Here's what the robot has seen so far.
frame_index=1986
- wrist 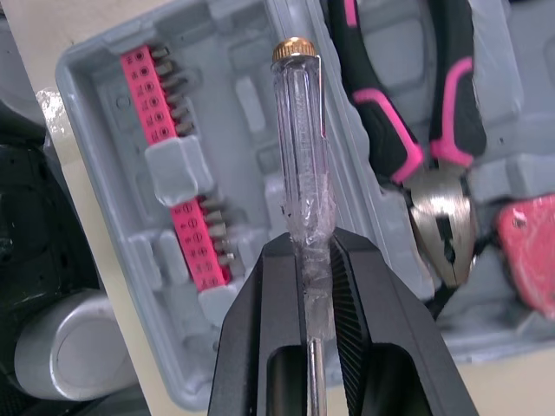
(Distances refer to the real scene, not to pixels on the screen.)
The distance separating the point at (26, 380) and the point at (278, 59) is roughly 13.0 in.
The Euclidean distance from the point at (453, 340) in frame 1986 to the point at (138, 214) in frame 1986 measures 6.7 in.
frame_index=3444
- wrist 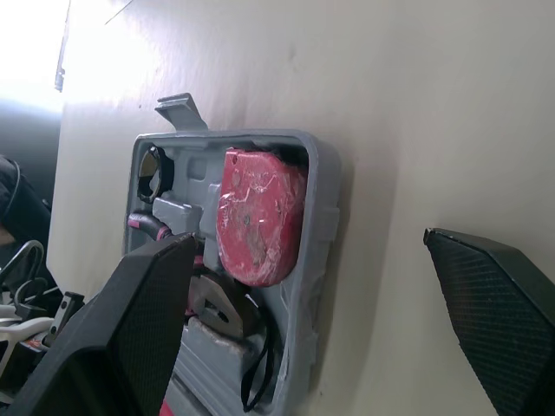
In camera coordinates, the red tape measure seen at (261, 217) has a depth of 5.5 in.
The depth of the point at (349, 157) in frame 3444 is 5.2 in.
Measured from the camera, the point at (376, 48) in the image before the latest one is 6.1 in away.
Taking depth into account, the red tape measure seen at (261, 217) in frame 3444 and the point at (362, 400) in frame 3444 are 3.1 in apart.
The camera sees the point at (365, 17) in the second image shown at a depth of 5.2 in.
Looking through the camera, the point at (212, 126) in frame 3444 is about 8.7 in away.
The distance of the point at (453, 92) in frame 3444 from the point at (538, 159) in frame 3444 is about 1.2 in.
